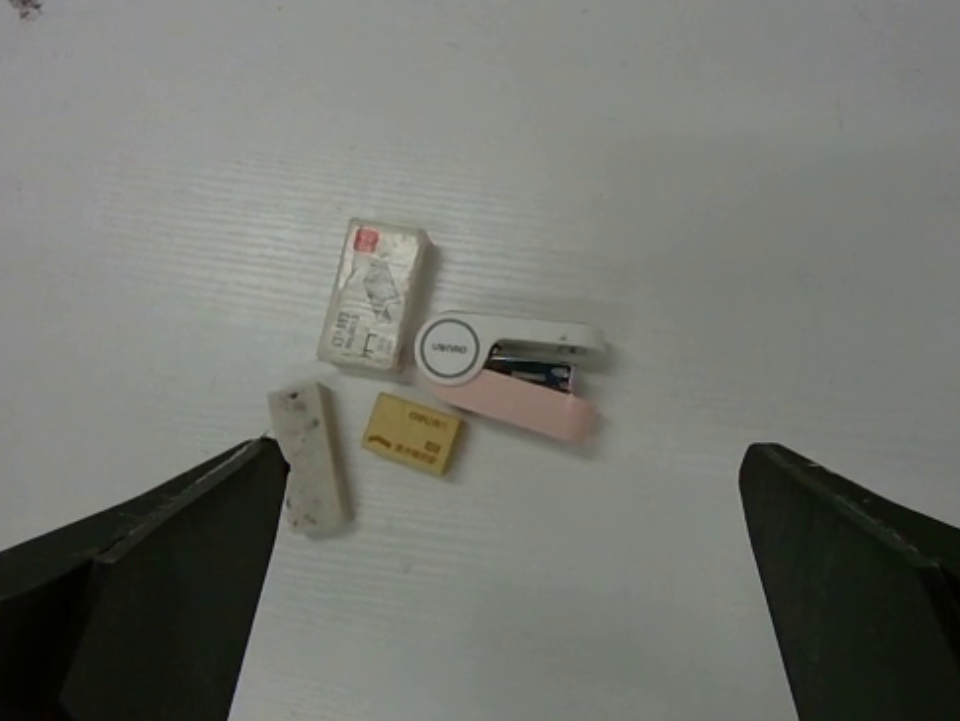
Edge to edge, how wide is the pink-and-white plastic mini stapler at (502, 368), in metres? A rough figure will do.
It's about 0.04 metres across.

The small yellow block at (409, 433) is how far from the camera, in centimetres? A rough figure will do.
About 28 centimetres from the camera.

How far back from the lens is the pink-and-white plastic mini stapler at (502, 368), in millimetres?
It's about 272 millimetres away.

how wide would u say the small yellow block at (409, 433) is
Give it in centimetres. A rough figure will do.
That'd be about 2 centimetres.

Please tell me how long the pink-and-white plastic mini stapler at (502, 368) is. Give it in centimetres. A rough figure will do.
Around 6 centimetres, longest side.

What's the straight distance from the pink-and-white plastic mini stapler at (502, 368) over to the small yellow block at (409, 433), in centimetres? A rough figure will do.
My estimate is 4 centimetres.

